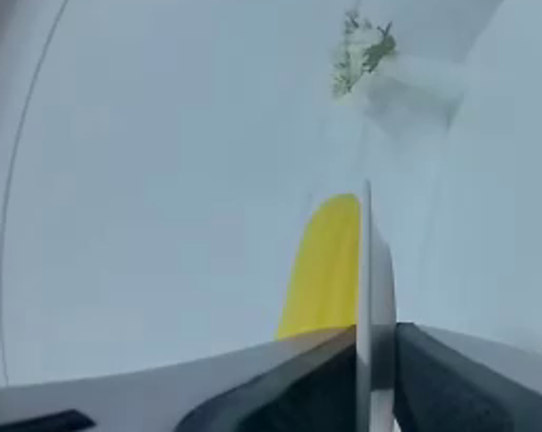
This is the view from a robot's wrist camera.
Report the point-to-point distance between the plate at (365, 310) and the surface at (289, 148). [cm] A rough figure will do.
~71 cm
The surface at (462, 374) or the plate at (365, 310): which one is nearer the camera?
The surface at (462, 374) is nearer.
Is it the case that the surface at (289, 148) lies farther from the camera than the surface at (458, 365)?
yes
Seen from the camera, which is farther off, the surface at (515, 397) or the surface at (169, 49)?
I think the surface at (169, 49).
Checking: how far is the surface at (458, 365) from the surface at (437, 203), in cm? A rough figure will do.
It's about 62 cm.
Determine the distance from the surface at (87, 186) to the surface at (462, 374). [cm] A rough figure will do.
It comes to 112 cm.
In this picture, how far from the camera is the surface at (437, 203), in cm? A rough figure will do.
It's about 61 cm away.
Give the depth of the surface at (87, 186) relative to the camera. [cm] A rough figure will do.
Looks like 99 cm.
